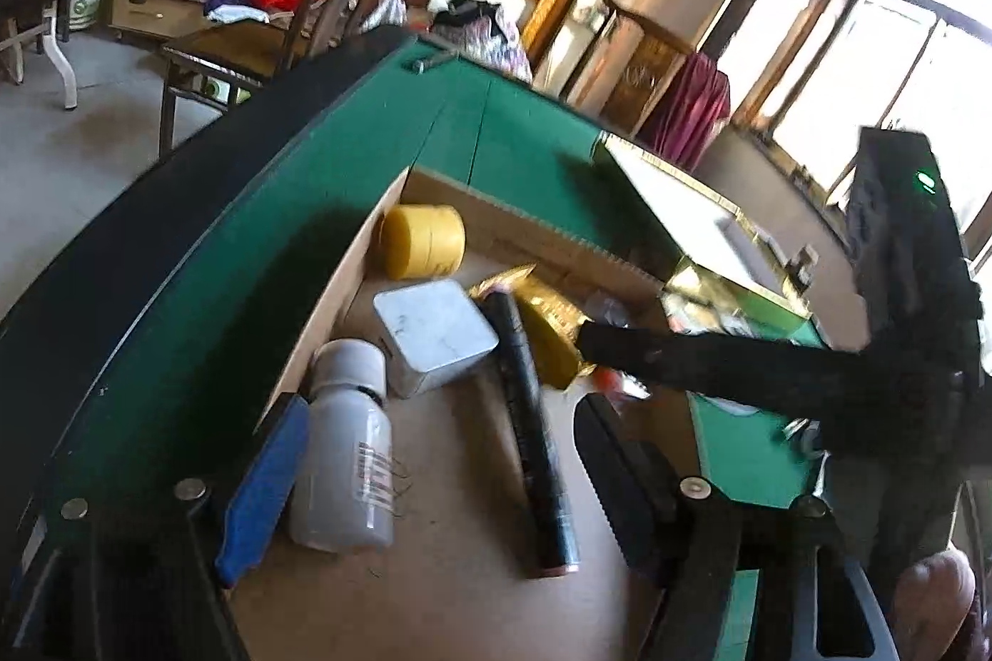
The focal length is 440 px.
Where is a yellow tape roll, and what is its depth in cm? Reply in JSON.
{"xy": [422, 238], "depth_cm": 22.1}
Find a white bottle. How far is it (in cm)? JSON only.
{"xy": [343, 489], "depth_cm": 12.3}
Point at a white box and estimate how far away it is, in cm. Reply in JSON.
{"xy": [434, 331], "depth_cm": 19.7}
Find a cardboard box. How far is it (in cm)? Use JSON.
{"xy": [434, 631], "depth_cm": 12.7}
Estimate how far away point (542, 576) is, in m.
0.16
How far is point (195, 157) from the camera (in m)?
0.24
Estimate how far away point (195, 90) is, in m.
1.00
